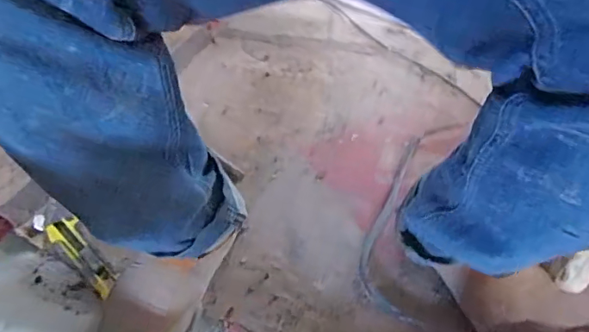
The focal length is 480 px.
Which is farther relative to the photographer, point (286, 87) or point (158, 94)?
point (286, 87)

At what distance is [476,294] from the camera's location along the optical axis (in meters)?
0.440

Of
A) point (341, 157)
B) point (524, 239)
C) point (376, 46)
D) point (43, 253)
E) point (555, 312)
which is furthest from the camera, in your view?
point (376, 46)

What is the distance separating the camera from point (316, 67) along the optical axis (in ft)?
2.715

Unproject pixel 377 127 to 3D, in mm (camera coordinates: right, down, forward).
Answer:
(121, -56, 703)

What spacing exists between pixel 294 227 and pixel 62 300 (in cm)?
25.9

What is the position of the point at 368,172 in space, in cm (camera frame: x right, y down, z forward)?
(9.6, 0.9, 62.7)

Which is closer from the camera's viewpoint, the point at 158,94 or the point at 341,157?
the point at 158,94

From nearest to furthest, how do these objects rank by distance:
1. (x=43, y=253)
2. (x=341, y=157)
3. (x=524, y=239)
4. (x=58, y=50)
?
1. (x=58, y=50)
2. (x=524, y=239)
3. (x=43, y=253)
4. (x=341, y=157)

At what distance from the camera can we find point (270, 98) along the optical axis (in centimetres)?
77.6

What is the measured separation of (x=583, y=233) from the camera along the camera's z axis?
263 mm

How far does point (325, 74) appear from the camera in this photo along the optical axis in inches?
32.29

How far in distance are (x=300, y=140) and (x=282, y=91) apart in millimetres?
134

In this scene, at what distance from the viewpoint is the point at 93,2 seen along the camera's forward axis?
227 mm

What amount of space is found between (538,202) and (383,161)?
37.6 cm

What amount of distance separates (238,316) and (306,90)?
1.361ft

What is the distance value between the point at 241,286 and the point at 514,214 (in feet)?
0.991

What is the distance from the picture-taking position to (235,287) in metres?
0.505

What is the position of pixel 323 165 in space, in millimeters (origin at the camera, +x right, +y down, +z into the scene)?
(39, -1, 649)

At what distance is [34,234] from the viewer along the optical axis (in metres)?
0.563

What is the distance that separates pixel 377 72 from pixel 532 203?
58.3 centimetres

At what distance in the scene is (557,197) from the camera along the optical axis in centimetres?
25.3

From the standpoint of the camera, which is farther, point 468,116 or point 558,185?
point 468,116
